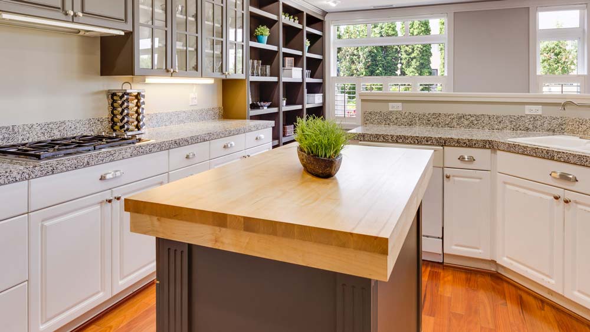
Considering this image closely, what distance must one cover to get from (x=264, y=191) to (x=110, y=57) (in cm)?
213

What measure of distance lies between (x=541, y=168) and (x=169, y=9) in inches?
104

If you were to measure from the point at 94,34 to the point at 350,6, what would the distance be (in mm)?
3908

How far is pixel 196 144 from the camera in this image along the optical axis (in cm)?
293

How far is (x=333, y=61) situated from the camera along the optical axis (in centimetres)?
635

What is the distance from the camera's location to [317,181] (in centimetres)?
133

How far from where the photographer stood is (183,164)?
9.20 feet

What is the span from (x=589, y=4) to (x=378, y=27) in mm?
2573

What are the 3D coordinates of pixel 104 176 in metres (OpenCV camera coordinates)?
(-0.99, 0.05, 2.17)

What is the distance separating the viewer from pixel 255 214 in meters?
0.97

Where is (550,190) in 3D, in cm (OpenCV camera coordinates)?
(140, 14, 229)

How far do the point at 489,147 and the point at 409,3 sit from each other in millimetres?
3554

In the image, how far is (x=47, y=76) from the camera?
8.21 ft

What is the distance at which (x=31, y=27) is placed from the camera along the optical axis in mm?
2340

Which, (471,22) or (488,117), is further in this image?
(471,22)

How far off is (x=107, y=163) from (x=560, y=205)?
94.9 inches

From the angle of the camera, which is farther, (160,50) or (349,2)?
(349,2)

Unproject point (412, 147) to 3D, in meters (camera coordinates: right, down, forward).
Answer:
(0.81, -0.13, 2.88)

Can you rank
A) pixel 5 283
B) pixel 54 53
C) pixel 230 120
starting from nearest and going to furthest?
pixel 5 283, pixel 54 53, pixel 230 120

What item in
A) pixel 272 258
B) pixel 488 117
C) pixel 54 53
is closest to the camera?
pixel 272 258

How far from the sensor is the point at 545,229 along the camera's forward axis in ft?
7.72

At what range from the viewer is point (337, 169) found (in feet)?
4.57
